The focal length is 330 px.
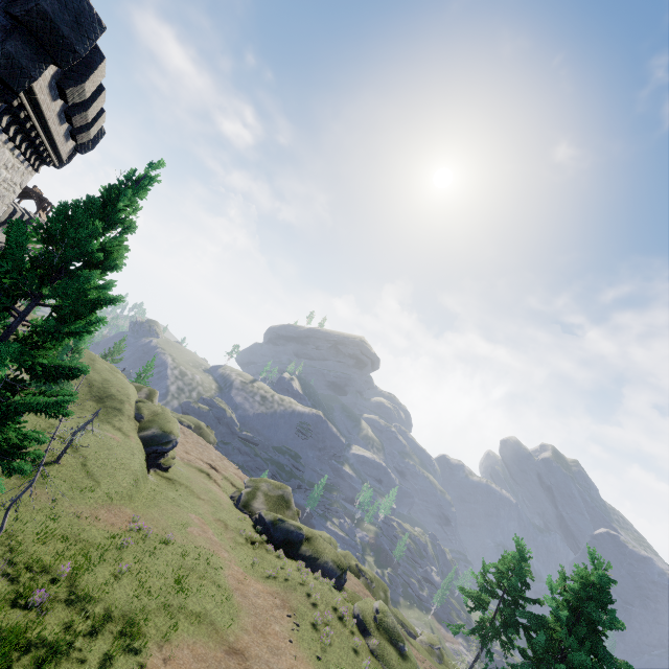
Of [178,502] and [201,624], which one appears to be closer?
[201,624]

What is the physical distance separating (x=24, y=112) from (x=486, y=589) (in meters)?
33.8

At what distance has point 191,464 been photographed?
5172 cm

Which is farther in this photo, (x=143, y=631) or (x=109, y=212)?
(x=143, y=631)

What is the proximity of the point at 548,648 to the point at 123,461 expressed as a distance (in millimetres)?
33924

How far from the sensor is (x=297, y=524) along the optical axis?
3603cm

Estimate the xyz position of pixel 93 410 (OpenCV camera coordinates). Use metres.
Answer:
(-27.64, 8.69, 38.38)

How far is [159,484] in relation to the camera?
3659 centimetres

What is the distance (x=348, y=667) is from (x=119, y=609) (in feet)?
46.9

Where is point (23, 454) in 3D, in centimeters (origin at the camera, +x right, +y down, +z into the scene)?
(-857, 330, 922)

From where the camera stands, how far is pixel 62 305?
853cm

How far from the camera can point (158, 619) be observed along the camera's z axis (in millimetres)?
16641

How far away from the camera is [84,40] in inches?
374

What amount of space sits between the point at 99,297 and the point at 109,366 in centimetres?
5892

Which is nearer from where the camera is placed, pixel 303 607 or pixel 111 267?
pixel 111 267

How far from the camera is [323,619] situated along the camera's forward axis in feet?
78.6

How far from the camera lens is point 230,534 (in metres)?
32.6

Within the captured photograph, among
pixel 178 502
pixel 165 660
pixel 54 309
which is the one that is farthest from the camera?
pixel 178 502

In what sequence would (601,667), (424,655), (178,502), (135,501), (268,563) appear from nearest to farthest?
1. (601,667)
2. (135,501)
3. (268,563)
4. (178,502)
5. (424,655)

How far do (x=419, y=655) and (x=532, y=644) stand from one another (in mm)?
37817

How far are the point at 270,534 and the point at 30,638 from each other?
26.3 meters

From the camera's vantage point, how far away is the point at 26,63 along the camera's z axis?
8.94 m

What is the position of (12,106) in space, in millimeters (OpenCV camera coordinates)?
(-9475, -6711, 9828)
